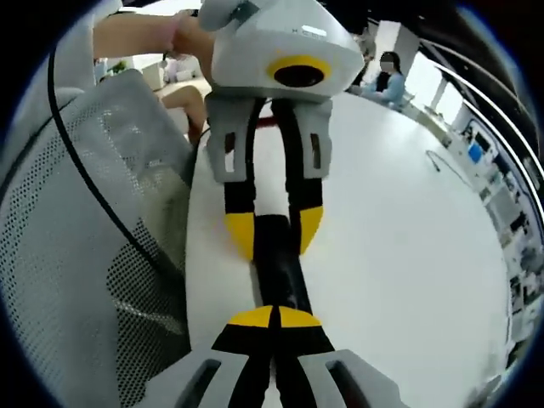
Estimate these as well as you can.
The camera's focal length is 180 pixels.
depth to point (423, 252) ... 19cm
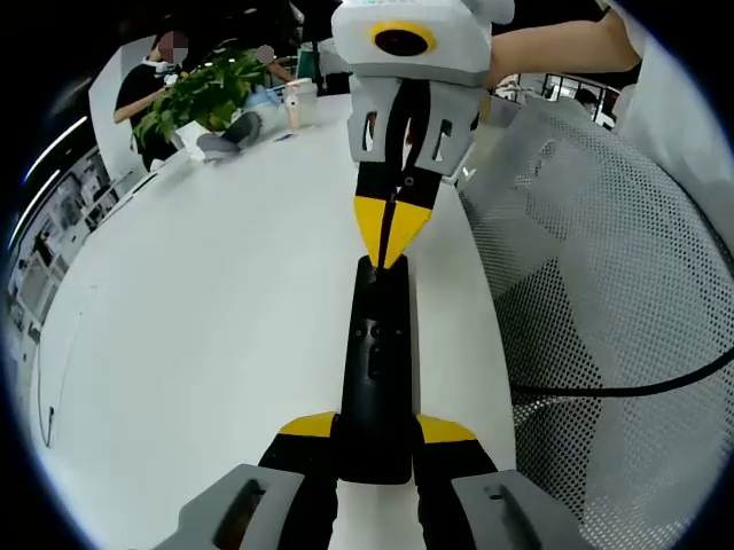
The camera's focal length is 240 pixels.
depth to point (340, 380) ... 14cm
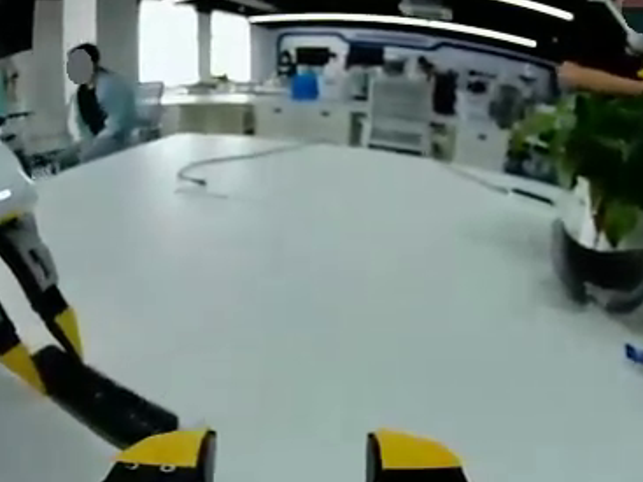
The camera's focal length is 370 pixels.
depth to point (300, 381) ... 27cm
